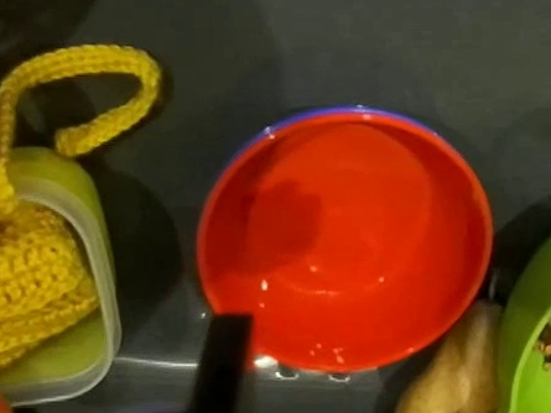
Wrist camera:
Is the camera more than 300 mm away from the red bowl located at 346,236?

Yes.

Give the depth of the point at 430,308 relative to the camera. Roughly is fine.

457 mm.

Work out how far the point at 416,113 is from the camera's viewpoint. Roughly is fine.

451 mm.

